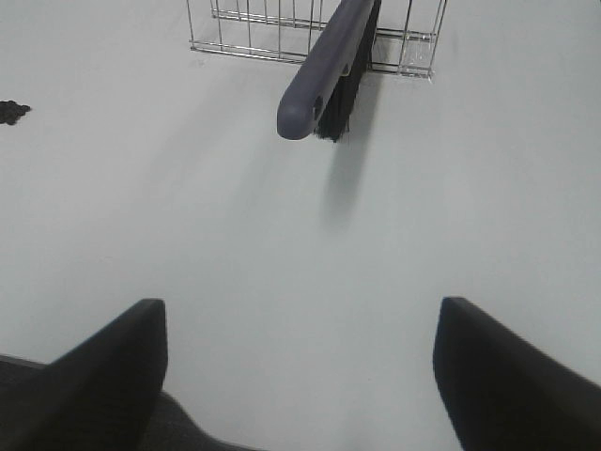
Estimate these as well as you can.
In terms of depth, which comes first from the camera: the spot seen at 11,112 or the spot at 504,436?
the spot at 504,436
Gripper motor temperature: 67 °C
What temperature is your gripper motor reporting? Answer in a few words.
67 °C
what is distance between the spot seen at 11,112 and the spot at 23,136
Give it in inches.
1.8 in
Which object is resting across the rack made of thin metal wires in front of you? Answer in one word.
brush
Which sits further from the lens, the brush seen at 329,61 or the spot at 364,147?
the spot at 364,147
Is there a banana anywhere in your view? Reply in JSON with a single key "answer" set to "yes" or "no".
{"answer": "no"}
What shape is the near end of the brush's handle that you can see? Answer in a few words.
rounded
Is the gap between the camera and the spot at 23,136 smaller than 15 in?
no
